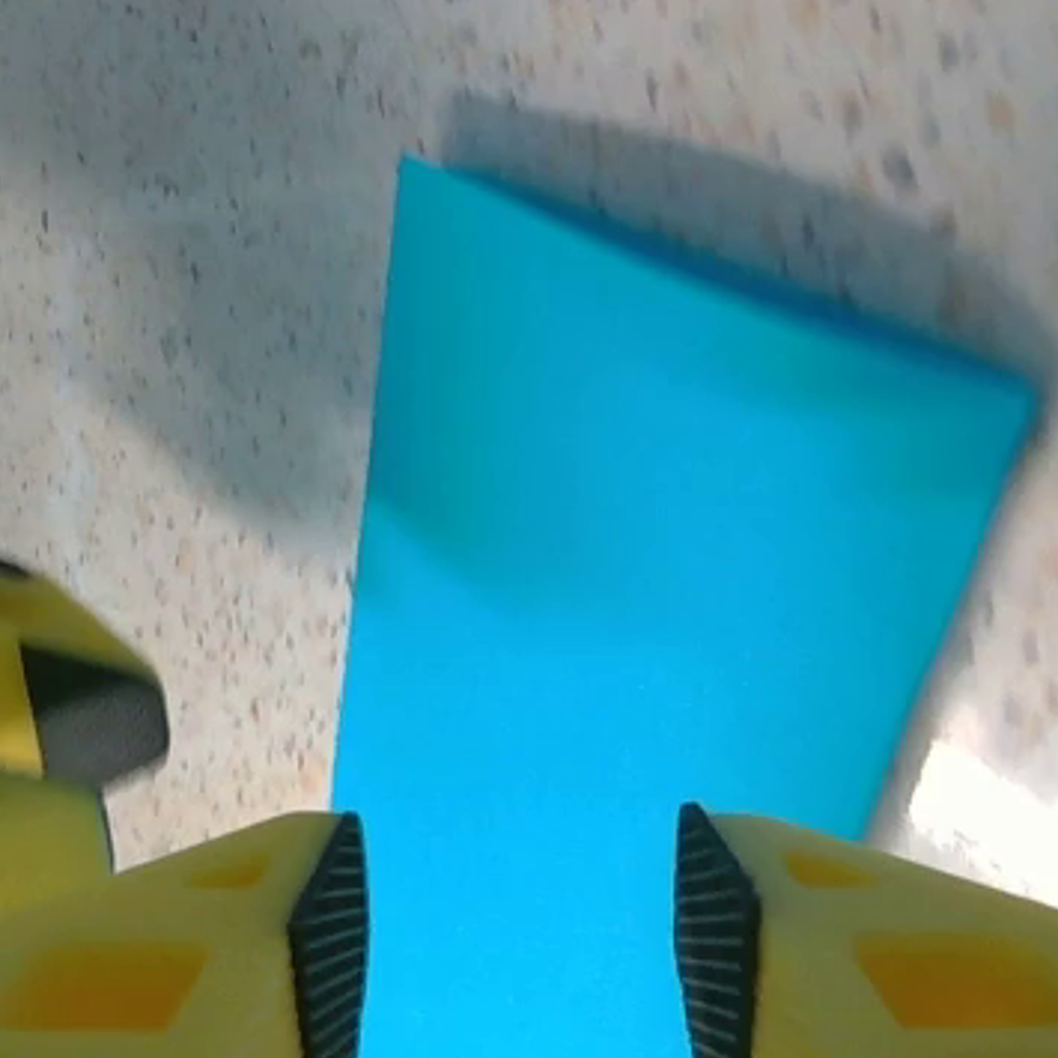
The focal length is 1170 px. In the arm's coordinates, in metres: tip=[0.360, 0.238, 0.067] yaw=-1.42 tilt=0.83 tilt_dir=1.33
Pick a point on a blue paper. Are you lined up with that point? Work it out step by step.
Blue paper: pixel (683, 499)
Going straight down, the gripper lands at: (888, 669)
Error right in the picture: about -0.030 m
Error up in the picture: about 0.016 m
Picture right, in the arm's axes = (cos(yaw), sin(yaw)) = (cos(-1.42), sin(-1.42)) = (0.150, -0.989)
Picture up, in the arm's axes = (-sin(yaw), cos(yaw)) = (0.989, 0.150)
Move = error right * picture right + error up * picture up = -0.030 * (0.150, -0.989) + 0.016 * (0.989, 0.150) = (0.011, 0.032) m
New position = tip + move = (0.360, 0.238) + (0.011, 0.032) = (0.371, 0.270) m
Distance to move = sqrt(0.011^2 + 0.032^2) = 0.034 m
Lined up (within 0.02 m)? 0.034 >= 0.02, so no
